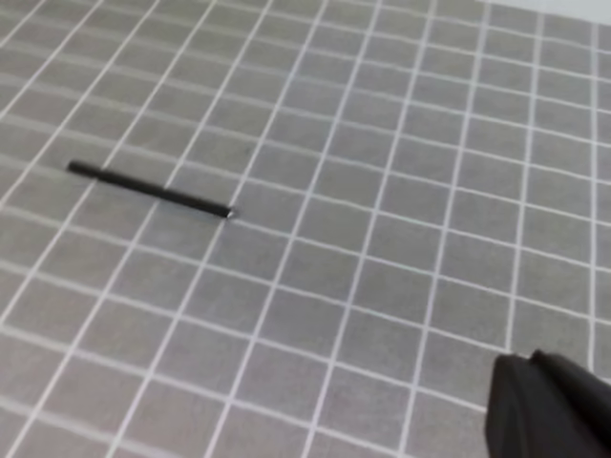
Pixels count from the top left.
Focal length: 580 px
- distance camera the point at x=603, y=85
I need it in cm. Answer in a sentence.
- The camera is separated from the point at x=603, y=85 by 50 centimeters.
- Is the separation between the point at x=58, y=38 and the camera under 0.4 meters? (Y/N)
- N.
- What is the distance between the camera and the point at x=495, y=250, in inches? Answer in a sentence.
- The point at x=495, y=250 has a depth from the camera of 16 inches.
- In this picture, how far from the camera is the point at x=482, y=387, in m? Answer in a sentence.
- Measured from the camera, the point at x=482, y=387 is 0.34 meters away.
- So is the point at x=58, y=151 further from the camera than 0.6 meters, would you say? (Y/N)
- N.
